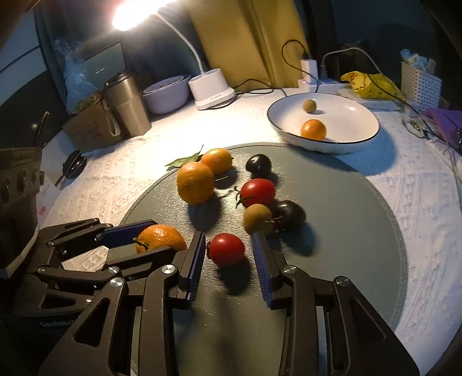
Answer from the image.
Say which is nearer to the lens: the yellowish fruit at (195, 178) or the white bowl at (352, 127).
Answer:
The yellowish fruit.
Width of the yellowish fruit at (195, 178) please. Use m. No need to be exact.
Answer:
Around 0.04 m.
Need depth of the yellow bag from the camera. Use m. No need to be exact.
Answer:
Around 0.24 m.
